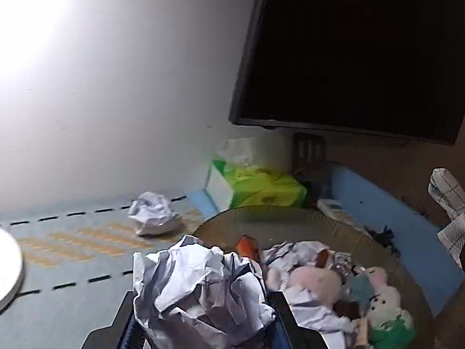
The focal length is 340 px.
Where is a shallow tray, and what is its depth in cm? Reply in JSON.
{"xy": [414, 287], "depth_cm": 32.0}
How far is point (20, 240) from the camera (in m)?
0.372
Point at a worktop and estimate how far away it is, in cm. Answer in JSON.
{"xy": [41, 303], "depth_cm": 30.4}
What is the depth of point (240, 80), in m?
0.365
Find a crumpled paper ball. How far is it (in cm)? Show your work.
Location: (200, 309)
Opposite edges: (134, 315), (276, 317)
Apparent size = sqrt((276 - 134)**2 + (317 - 315)**2) = 142 px
Real size ~ 4.4 cm
Depth = focal length * real size / apparent size = 340 * 4.4 / 142 = 10.5 cm
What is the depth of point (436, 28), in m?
0.496
